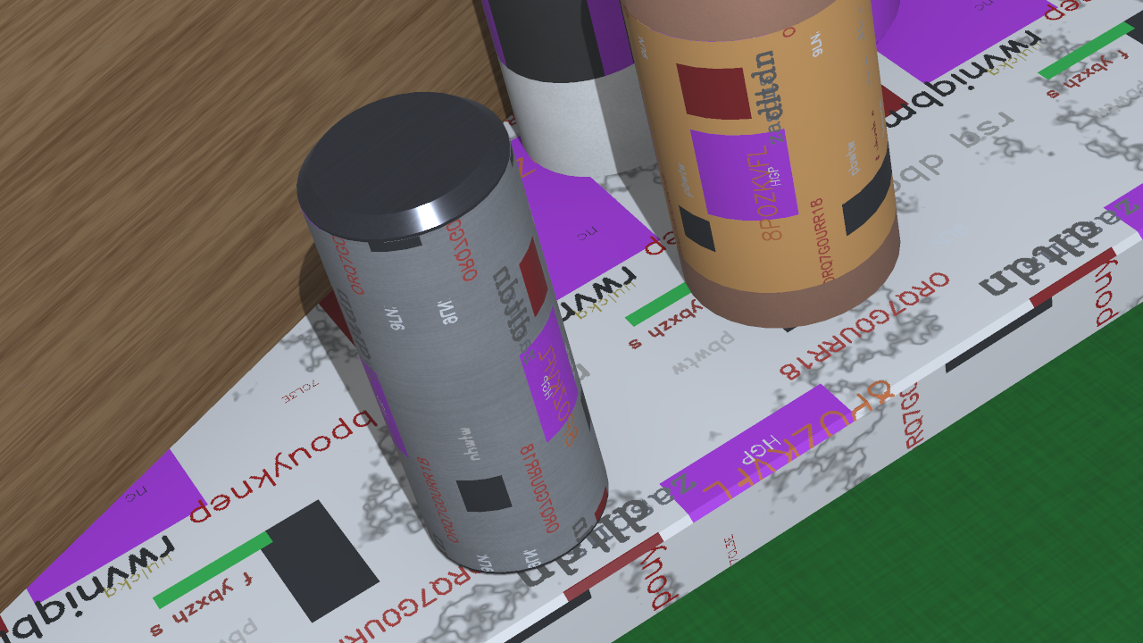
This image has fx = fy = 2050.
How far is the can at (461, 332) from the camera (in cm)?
51.5
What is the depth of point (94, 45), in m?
0.558
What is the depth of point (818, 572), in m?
1.342
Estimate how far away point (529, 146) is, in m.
0.689
